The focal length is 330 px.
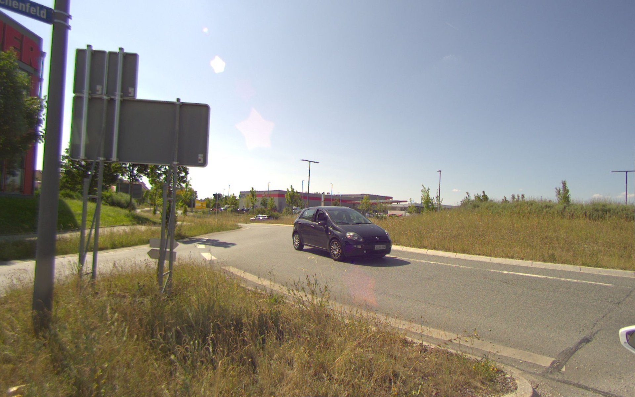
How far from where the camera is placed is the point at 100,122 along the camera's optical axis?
14.9ft

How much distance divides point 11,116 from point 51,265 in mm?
9048

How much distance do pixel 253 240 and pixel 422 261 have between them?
7.30 m

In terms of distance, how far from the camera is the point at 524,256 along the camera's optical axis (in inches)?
366

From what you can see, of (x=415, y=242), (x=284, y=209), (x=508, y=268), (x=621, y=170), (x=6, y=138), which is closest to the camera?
(x=508, y=268)

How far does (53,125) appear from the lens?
3.06 meters

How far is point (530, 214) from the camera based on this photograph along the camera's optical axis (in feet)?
44.1

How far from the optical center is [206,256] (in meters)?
8.84

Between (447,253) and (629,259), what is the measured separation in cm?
433

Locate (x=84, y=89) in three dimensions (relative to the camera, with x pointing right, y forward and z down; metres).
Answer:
(-3.35, 4.63, -1.52)

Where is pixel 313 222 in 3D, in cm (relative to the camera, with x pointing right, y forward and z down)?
(-19, 1001, 63)

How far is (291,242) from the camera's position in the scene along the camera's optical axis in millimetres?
11564

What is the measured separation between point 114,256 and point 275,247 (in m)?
4.68

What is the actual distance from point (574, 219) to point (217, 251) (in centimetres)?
1370

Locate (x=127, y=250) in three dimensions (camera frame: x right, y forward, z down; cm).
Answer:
(-595, 1008, 147)

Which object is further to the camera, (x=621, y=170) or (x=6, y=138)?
(x=621, y=170)

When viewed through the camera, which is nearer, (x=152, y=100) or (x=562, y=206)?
(x=152, y=100)

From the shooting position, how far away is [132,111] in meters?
4.65

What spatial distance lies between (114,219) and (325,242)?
55.2 feet

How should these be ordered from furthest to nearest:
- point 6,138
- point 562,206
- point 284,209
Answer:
point 284,209 > point 562,206 > point 6,138

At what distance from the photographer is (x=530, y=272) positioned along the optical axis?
7.47m

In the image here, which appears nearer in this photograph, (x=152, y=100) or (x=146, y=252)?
(x=152, y=100)

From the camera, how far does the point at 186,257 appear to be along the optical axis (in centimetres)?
877
